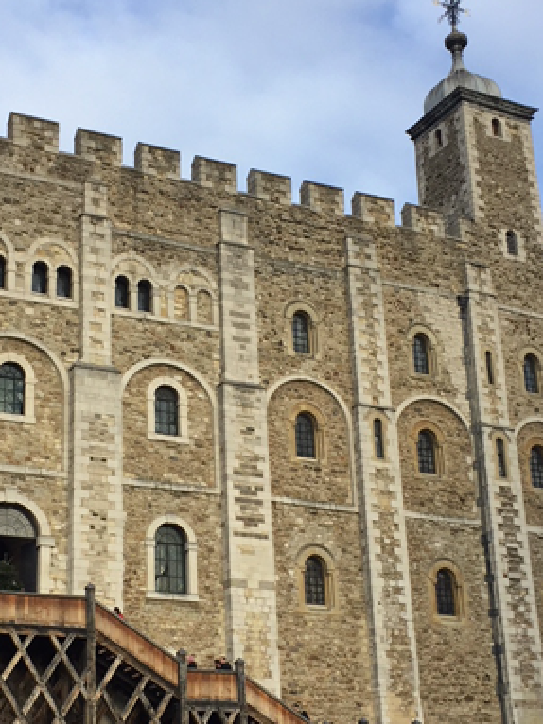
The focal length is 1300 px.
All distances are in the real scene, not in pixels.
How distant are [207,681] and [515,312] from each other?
1694cm

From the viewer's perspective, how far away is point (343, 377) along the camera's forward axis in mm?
33396

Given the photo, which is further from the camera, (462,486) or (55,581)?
(462,486)

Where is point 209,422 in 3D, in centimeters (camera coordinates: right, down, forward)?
(-149, 145, 3085)

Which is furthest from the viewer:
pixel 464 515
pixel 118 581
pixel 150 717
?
pixel 464 515

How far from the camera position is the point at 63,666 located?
2344cm

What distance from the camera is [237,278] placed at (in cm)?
3253

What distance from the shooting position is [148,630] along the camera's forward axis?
28.0 metres

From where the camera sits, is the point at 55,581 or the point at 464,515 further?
the point at 464,515

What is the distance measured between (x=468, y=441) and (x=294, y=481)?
5.80m

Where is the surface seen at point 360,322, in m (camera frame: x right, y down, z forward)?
(2.31, -1.03, 34.02)

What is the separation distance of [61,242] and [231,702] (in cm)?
1181

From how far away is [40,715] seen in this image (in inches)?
924

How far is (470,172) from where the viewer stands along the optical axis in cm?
3776

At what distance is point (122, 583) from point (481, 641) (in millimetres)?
9977

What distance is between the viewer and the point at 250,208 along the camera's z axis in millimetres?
33818

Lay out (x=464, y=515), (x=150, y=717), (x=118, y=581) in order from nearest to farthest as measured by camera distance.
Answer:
(x=150, y=717) → (x=118, y=581) → (x=464, y=515)

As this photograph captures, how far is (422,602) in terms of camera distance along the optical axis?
106ft

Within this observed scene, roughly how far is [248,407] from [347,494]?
3.42 metres

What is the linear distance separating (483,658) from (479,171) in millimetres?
14116

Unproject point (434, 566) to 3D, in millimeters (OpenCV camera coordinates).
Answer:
(4109, 5171, 32793)

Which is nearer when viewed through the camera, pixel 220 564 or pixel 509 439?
pixel 220 564

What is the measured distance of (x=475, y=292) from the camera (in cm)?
3632
